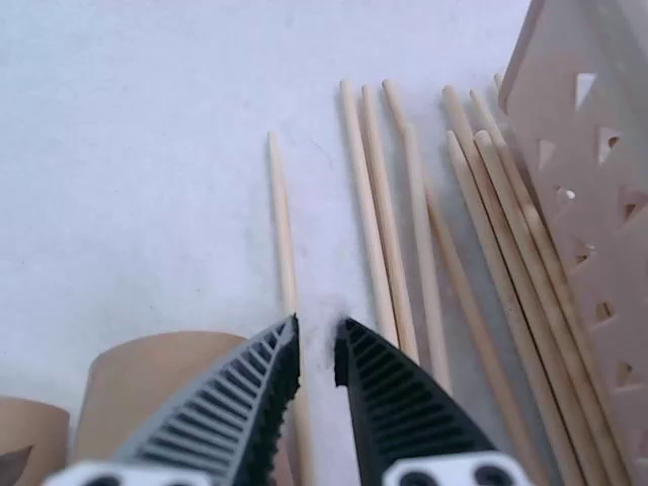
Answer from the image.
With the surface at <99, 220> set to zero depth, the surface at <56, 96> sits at 4.2 centimetres.
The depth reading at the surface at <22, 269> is 21.1 centimetres.
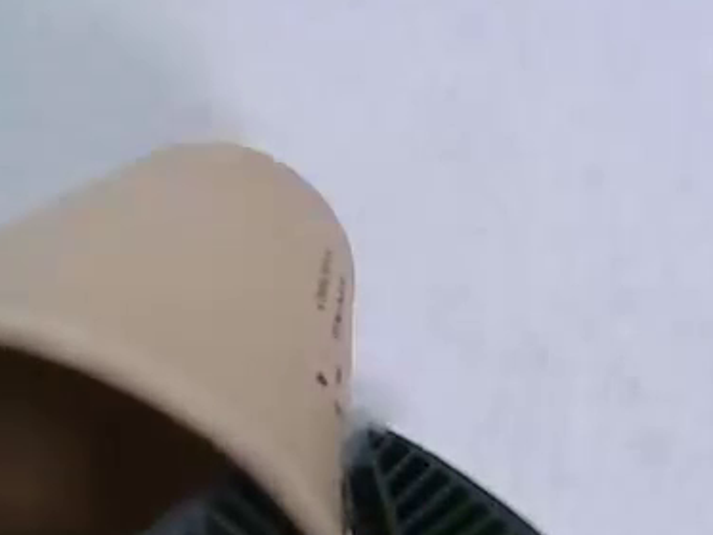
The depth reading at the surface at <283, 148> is 20.9 centimetres.
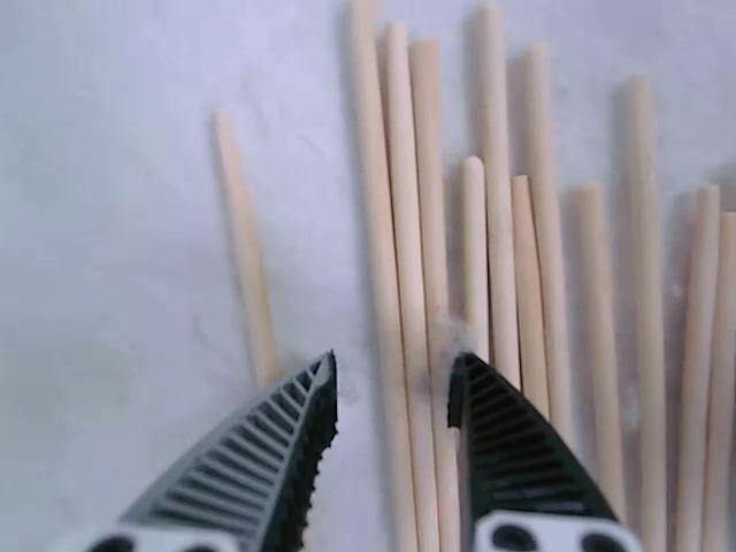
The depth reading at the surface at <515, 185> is 12.1 centimetres.
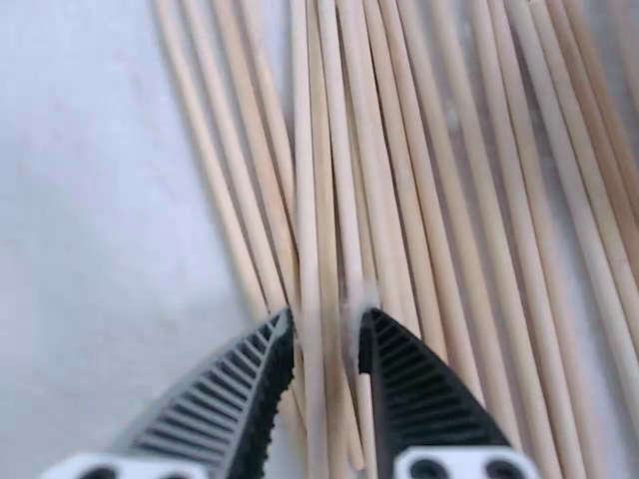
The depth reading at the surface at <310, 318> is 13.6 centimetres.
